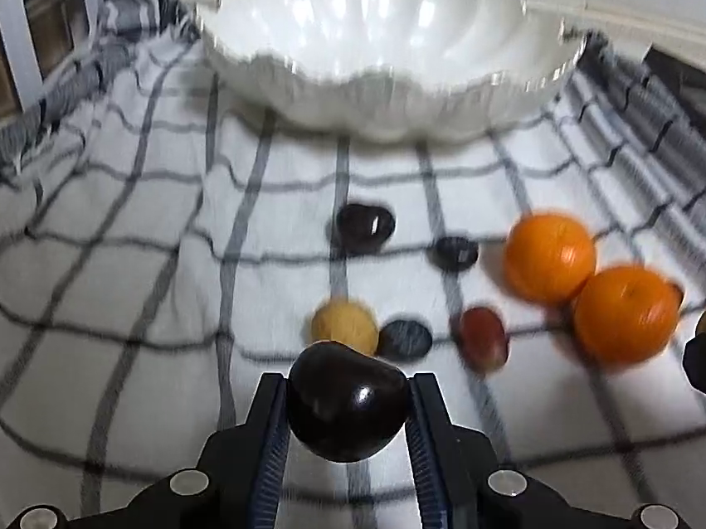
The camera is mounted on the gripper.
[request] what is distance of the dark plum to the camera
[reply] Its depth is about 108 millimeters.
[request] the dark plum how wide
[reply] Looks like 29 millimeters.
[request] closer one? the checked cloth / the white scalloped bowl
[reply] Closer: the checked cloth
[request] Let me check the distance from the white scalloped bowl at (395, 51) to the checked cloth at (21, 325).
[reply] It comes to 366 millimeters.
